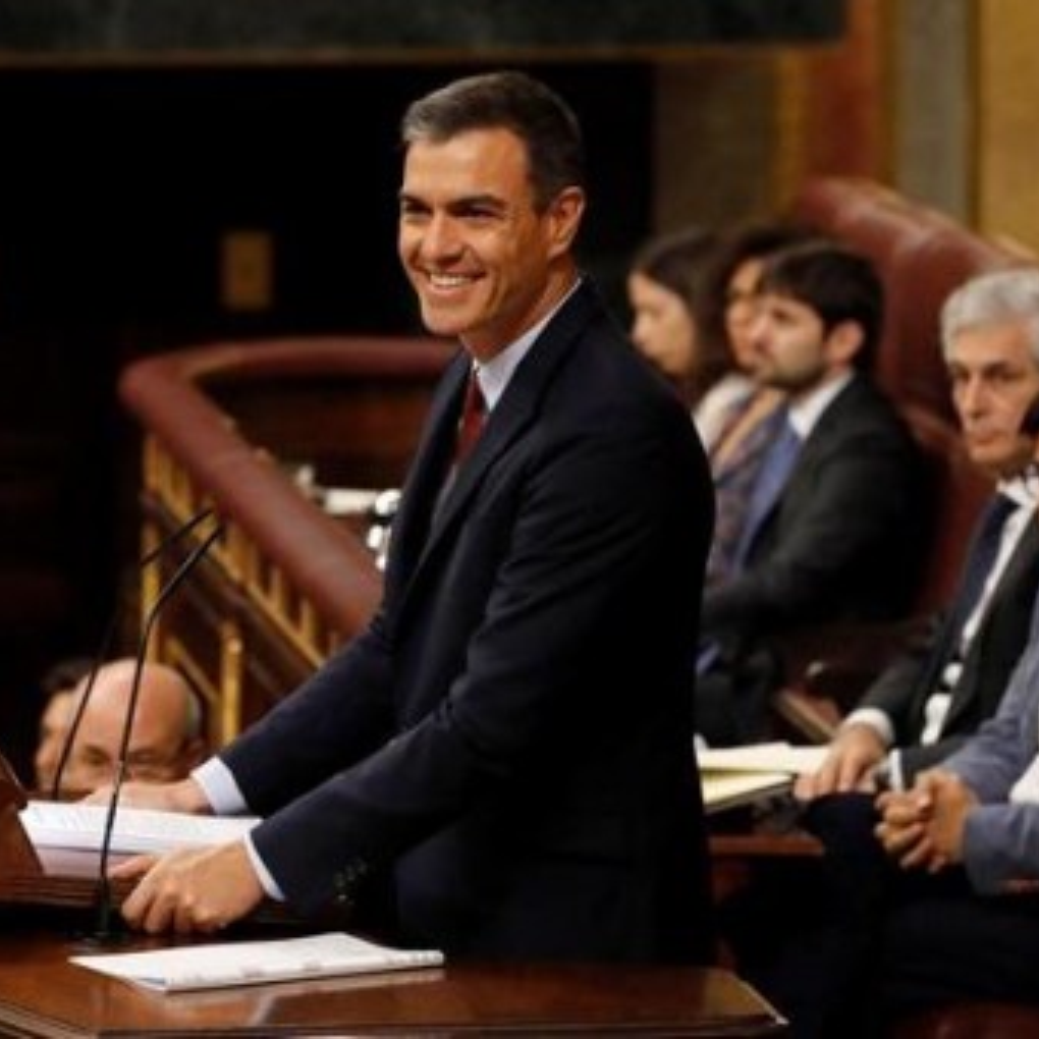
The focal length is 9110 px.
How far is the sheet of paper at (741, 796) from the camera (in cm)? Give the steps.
Opposite edges: (701, 792), (789, 792)
Actual size ≈ 10.3 cm
Apparent size = 789 - 701 = 88 px
Distance from the camera = focal length · actual size / apparent size = 9110 · 10.3 / 88 = 1066.3 cm
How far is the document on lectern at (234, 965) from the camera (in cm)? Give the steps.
Opposite edges: (116, 979), (437, 951)
Actual size ≈ 25.8 cm
Apparent size = √((437 - 116)² + (979 - 951)²) = 322 px
Distance from the camera = focal length · actual size / apparent size = 9110 · 25.8 / 322 = 729.9 cm
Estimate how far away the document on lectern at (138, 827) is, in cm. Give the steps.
Opposite edges: (19, 820), (250, 832)
Actual size ≈ 19.6 cm
Apparent size = √((250 - 19)² + (832 - 820)²) = 231 px
Distance from the camera = focal length · actual size / apparent size = 9110 · 19.6 / 231 = 773.0 cm
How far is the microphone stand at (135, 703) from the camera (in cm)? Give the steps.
Opposite edges: (206, 535), (100, 940)
Actual size ≈ 34.8 cm
Apparent size = √((206 - 100)² + (940 - 535)²) = 419 px
Distance from the camera = focal length · actual size / apparent size = 9110 · 34.8 / 419 = 756.6 cm
